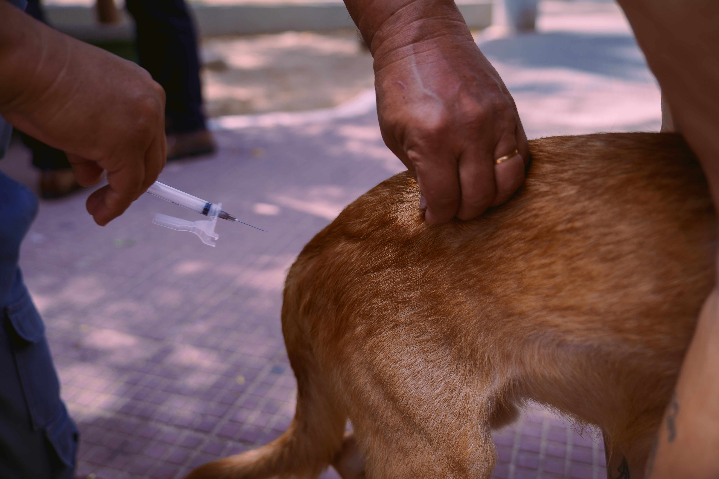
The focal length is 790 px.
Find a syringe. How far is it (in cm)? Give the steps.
Position in the image: (189, 201)
Endpoints: (150, 187), (264, 230)
Size in the image = √((264 - 150)² + (230 - 187)²) = 122 px
True size ≈ 7.0 cm
Distance from the camera = focal length × true size / size in the image = 790 × 7.0 / 122 = 45.3 cm
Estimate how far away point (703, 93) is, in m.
0.303
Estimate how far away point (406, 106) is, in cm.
37.9
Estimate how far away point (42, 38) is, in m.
0.354
